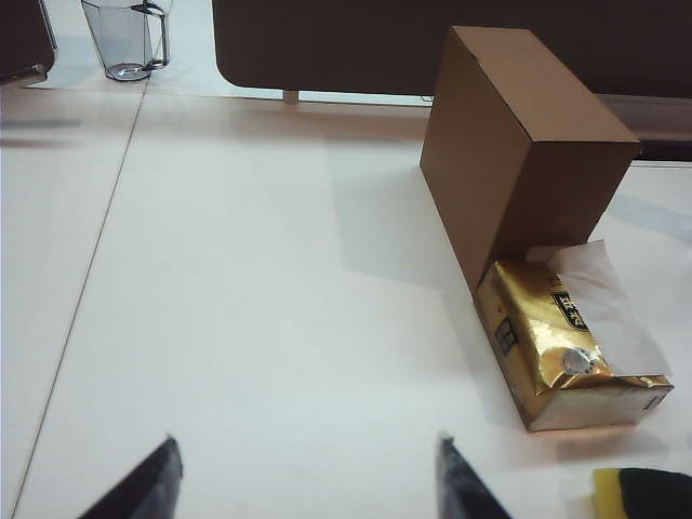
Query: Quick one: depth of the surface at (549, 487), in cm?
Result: 35.5 cm
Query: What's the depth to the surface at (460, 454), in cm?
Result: 36.2 cm
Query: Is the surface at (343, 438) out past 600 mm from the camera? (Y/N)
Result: N
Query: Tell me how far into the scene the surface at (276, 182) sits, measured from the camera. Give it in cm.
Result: 58.7 cm
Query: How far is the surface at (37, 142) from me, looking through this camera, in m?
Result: 0.587 m
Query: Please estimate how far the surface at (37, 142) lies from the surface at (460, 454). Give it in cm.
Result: 58.2 cm
